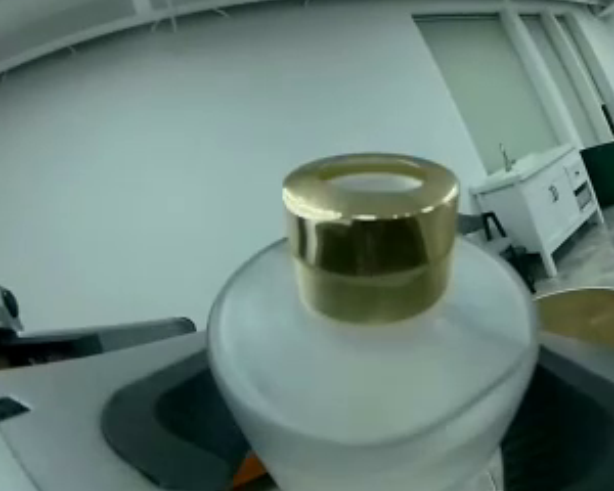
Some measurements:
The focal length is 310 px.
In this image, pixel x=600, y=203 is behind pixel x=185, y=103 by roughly 0.4 m.
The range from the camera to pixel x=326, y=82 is 2.0 m.
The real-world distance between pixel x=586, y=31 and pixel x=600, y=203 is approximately 3.2 m.
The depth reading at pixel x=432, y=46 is 2.4 m.
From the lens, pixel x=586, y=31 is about 2.7 m away.
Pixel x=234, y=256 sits 1.9 m from the camera.
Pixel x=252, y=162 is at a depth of 1.9 m.
